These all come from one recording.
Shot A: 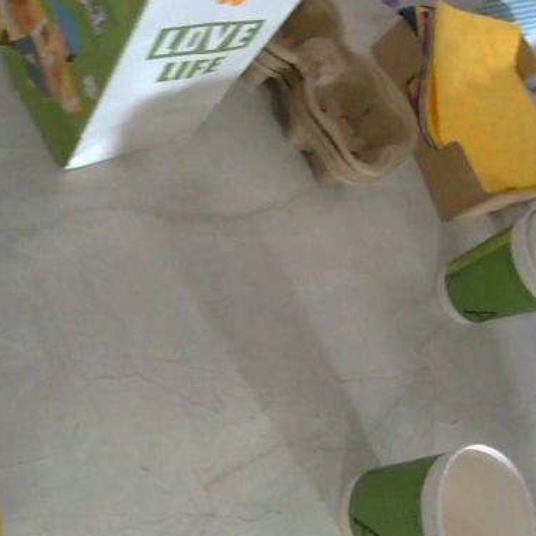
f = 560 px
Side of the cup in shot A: right.
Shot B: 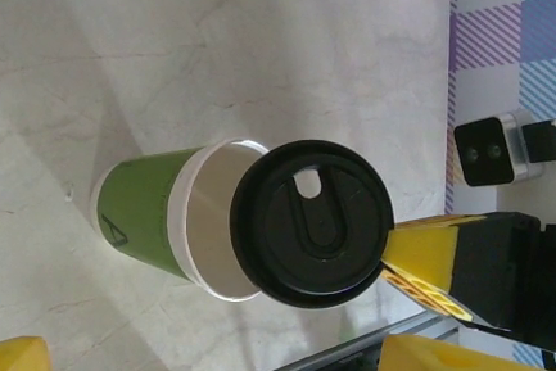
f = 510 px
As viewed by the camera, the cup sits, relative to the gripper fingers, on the left.
